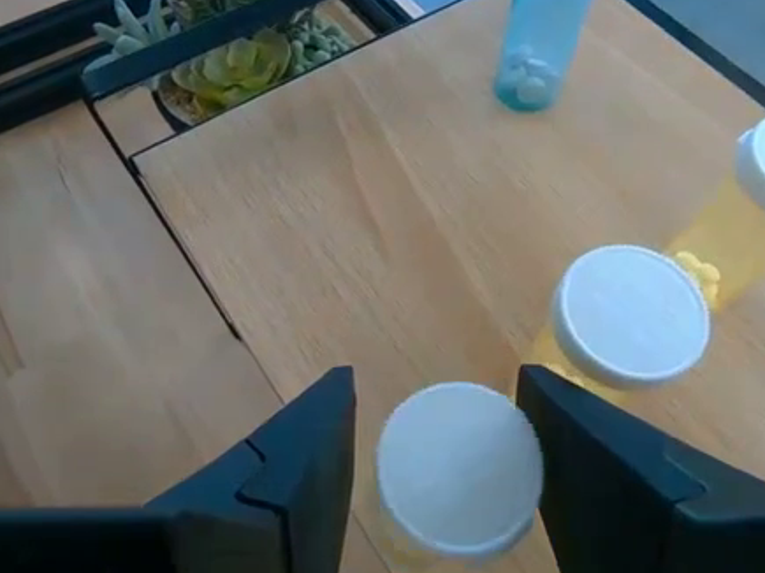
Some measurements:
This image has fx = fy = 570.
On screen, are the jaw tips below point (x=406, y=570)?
No.
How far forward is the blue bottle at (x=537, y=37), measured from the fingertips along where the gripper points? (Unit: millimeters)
Close to 100mm.
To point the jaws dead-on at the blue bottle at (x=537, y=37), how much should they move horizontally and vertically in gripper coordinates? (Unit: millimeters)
The gripper should go 35mm to the right and 67mm up.
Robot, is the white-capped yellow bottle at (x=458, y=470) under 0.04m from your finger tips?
yes
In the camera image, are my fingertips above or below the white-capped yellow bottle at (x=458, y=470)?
In the camera image, the fingertips are above the white-capped yellow bottle at (x=458, y=470).
